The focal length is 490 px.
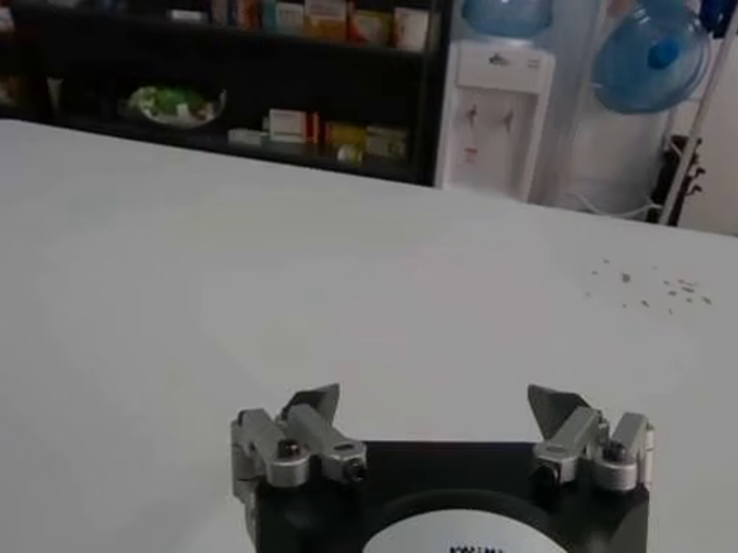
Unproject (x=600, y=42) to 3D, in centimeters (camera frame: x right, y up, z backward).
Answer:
(65.1, 65.7, -132.8)

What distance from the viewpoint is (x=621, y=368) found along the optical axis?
333 millimetres

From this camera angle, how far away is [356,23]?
1651 millimetres

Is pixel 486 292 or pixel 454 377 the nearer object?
pixel 454 377

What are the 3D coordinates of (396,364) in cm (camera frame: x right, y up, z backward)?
(1.9, -5.9, -33.1)

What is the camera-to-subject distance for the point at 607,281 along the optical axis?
43.5 centimetres

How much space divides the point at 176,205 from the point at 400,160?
1.33 meters

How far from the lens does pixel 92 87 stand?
2.00 meters

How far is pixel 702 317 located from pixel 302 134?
1671 mm

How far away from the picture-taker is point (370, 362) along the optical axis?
331mm

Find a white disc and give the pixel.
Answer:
[447,537]

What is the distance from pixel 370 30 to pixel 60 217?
55.56 inches

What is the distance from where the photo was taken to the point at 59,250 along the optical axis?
0.44 m

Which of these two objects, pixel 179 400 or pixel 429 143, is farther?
pixel 429 143

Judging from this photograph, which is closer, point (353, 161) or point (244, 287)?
point (244, 287)

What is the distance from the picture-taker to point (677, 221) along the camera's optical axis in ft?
5.51

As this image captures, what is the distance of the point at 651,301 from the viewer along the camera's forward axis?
41.0cm

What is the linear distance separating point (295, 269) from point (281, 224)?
90 mm
